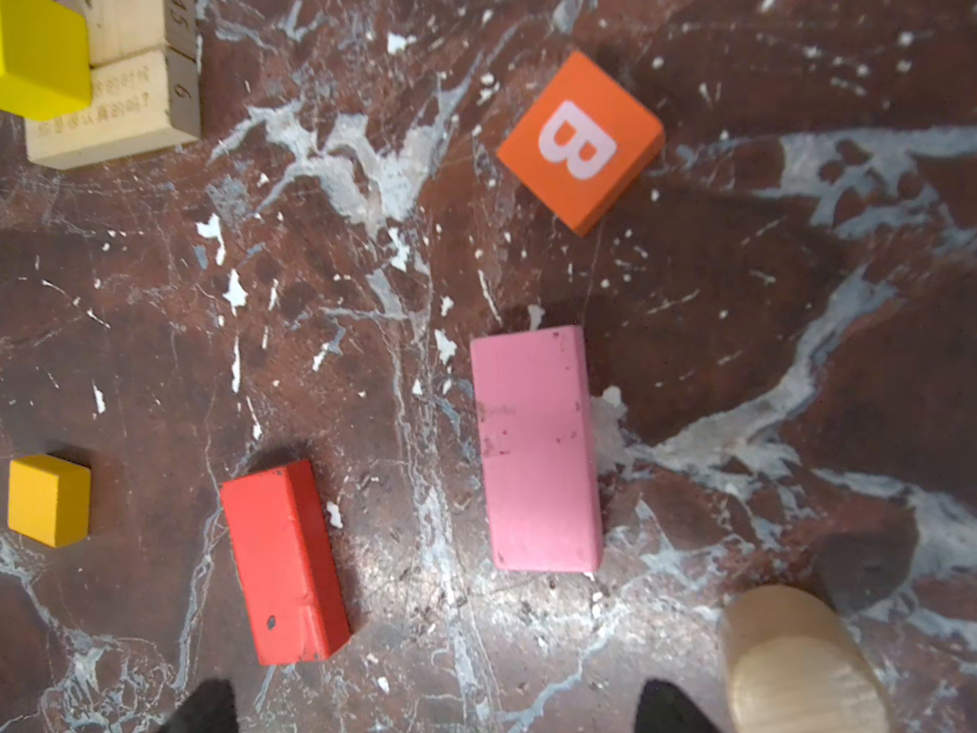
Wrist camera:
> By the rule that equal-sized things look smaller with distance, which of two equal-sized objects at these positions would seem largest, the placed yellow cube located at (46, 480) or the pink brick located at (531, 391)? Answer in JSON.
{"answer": "the pink brick"}
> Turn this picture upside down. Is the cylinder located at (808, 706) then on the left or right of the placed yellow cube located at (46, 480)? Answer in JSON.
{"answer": "left"}
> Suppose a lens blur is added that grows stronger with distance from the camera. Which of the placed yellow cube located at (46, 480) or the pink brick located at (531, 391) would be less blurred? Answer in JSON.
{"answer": "the pink brick"}
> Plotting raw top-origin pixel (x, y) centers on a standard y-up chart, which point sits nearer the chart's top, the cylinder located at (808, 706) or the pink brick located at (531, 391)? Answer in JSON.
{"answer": "the cylinder"}
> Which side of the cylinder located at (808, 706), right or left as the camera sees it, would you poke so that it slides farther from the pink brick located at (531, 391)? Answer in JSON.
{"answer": "left"}
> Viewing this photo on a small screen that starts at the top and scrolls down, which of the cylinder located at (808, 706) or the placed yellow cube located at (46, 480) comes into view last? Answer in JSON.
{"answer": "the cylinder"}
